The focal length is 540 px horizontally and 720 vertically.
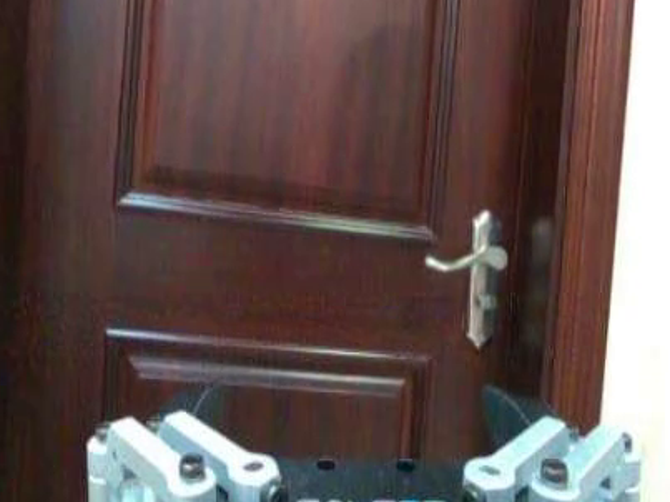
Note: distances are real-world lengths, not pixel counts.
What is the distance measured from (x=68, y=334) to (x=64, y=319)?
1.6cm

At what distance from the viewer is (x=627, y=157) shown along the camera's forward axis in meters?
0.701

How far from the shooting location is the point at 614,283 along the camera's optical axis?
705mm

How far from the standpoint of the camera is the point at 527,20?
0.765m

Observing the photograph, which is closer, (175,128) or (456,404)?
(175,128)

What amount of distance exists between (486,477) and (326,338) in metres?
0.609

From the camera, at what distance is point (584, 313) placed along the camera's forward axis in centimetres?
67.3

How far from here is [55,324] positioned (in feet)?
2.253

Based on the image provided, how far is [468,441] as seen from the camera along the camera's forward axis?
776 millimetres

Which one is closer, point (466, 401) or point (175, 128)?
point (175, 128)

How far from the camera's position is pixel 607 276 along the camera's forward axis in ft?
2.206

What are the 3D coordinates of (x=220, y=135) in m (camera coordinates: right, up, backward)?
(-0.152, 0.116, -0.711)

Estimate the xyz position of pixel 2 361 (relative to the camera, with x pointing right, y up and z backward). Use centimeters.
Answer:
(-40.5, -10.0, -65.3)

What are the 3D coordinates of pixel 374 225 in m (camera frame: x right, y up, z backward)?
(0.055, 0.028, -0.745)

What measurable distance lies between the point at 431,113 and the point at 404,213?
0.111 m

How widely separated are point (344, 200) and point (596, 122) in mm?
325

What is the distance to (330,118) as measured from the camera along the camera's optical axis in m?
0.732

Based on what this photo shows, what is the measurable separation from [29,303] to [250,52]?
373 millimetres

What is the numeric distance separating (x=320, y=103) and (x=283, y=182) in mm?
94

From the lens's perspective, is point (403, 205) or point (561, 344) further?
point (403, 205)

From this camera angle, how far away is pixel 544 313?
0.702m
